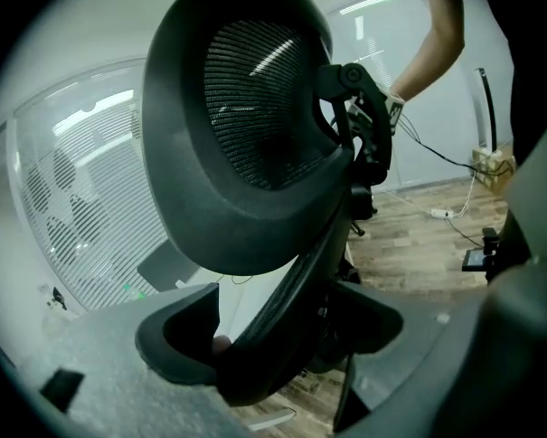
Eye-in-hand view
pixel (210,303) observed depth: 9.2 cm
greater camera distance (pixel (372,300), pixel (375,242)): pixel (375,242)
pixel (206,309) or pixel (399,251) in front: pixel (206,309)
est. distance pixel (399,251) to pixel (372,300): 131.5 cm
